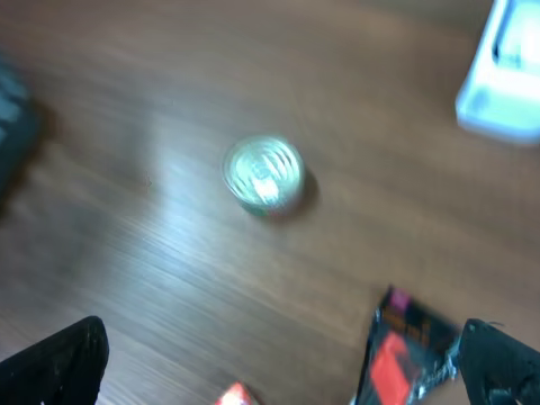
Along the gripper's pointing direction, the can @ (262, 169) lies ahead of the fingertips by 26 centimetres.
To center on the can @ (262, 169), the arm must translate left.
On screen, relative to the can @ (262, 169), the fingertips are lower.
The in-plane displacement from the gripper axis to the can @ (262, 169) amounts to 2 centimetres left and 5 centimetres down.
